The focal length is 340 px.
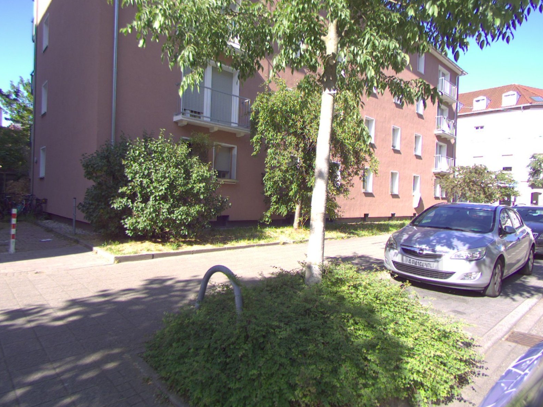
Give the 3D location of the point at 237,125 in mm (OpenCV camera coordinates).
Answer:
(-1240, -2691, 12206)

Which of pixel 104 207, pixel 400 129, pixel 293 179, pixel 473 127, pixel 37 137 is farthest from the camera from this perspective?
pixel 473 127

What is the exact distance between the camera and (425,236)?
605 cm

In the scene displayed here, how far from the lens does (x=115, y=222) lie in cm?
826

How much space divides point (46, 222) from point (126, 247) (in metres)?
6.95

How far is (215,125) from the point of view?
38.9 feet

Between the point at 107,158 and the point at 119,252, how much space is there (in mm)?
2519

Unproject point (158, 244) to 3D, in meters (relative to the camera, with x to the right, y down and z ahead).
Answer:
(-2.75, 0.96, 8.11)

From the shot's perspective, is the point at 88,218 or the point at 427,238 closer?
the point at 427,238

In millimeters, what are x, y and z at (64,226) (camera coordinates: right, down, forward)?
(-6956, 758, 10989)

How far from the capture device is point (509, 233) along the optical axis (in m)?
6.48

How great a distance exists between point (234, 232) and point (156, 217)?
3295 mm

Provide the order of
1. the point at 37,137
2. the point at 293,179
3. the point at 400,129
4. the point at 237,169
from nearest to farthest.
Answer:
the point at 293,179 → the point at 237,169 → the point at 37,137 → the point at 400,129

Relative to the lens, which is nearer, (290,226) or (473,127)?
(290,226)

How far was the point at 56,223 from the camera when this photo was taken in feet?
39.4

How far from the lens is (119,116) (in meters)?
9.74

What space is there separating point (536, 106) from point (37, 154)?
46.4 metres

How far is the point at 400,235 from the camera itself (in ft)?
21.2

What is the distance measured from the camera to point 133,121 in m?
10.0

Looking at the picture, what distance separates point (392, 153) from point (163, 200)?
54.1 feet

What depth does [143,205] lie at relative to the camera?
7654 mm

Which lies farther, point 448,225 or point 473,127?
point 473,127

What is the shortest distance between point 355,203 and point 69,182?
1382cm
